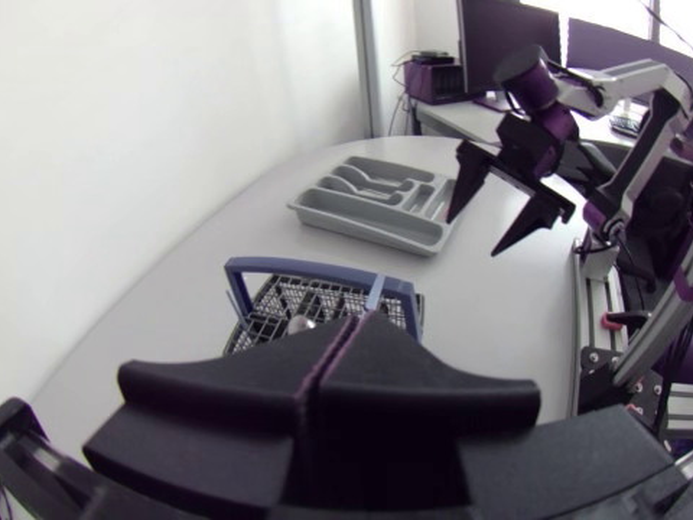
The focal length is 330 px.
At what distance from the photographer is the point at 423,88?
4.462 ft

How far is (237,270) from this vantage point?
35.0 centimetres

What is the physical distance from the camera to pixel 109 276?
0.611 metres

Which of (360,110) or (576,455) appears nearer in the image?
(576,455)

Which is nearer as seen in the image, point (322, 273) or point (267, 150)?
point (322, 273)

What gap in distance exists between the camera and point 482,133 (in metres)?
1.083

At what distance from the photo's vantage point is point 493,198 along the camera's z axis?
749 mm

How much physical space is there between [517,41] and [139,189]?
1.583 meters

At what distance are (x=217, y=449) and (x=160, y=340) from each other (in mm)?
617

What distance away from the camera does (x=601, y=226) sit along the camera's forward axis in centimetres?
42.8

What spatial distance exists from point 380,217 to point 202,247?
17.02 inches

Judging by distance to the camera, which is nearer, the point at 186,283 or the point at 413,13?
the point at 186,283

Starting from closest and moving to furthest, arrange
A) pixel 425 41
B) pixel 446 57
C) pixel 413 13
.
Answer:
pixel 446 57 → pixel 413 13 → pixel 425 41

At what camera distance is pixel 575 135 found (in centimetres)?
31.3

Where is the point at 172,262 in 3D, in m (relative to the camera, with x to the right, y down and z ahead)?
(-0.422, 0.012, 0.716)

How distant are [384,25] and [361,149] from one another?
1006 millimetres

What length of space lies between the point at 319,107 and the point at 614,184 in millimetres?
1074

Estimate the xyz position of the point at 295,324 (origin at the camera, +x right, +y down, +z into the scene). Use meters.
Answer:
(-0.057, 0.071, 0.355)

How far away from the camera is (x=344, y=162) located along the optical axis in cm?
87.1

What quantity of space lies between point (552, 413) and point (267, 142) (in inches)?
40.70

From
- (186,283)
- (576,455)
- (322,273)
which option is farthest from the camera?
(186,283)

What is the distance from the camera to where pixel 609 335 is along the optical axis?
0.375 m

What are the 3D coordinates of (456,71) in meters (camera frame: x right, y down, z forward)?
(0.514, -0.893, 1.306)
